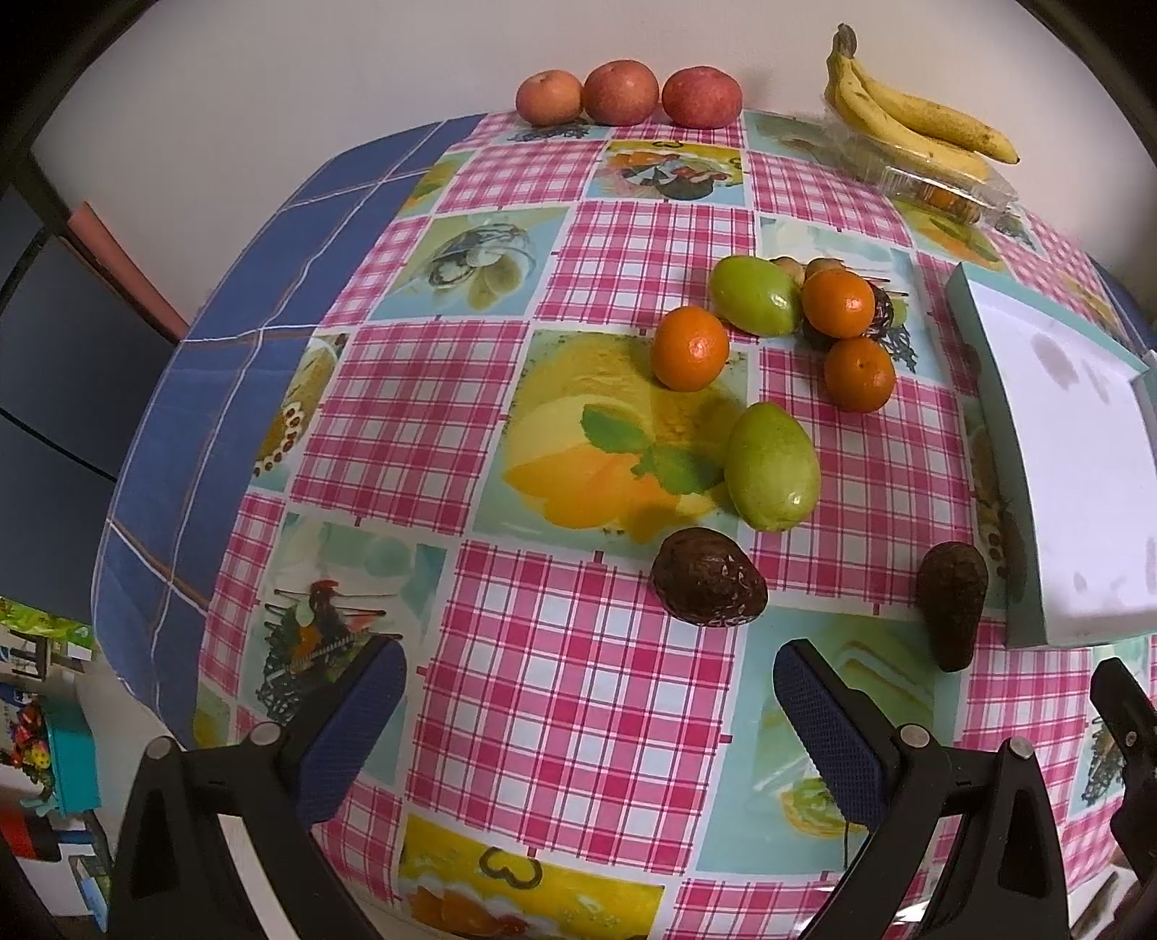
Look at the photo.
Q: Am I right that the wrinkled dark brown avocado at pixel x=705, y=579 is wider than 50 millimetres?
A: no
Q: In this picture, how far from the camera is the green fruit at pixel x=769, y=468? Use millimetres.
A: 153 millimetres
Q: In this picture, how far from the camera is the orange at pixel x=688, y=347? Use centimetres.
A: 17.7 centimetres
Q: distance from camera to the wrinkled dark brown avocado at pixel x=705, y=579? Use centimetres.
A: 14.6 centimetres
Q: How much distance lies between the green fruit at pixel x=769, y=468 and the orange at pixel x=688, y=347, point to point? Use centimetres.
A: 6.3 centimetres
